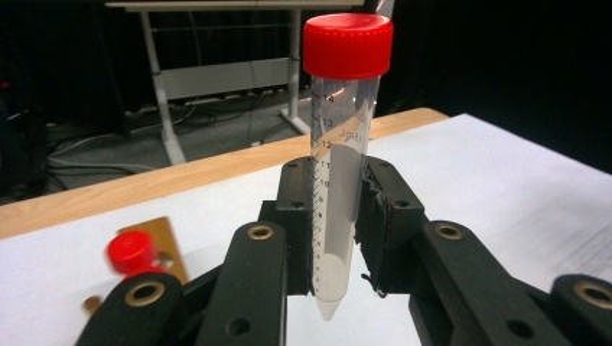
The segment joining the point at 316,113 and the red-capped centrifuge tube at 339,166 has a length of 1.4 centimeters.
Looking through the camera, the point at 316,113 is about 7.2 centimeters away.
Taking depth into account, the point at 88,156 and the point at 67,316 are 162.1 centimeters apart.
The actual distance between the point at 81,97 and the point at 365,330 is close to 173.5 centimeters.
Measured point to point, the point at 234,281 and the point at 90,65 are 167.2 centimeters apart.
